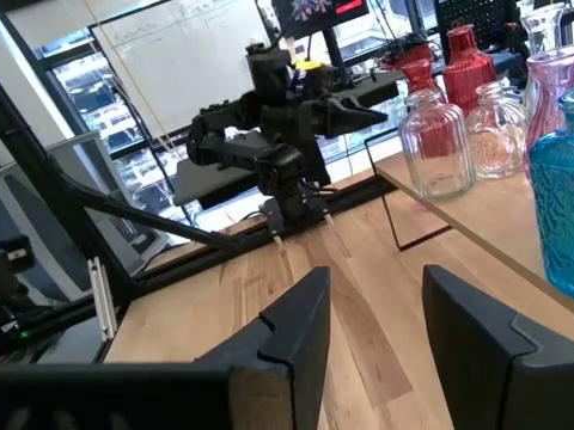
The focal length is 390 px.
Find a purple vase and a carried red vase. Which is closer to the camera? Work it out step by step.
Purple vase: at (555, 66), depth ≈ 25.4 cm
Carried red vase: at (470, 72), depth ≈ 44.1 cm
Compare the depths: 25.4 < 44.1
Closer to the camera: purple vase
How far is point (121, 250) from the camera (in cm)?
77.4
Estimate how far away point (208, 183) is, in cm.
109.1
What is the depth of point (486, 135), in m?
0.357
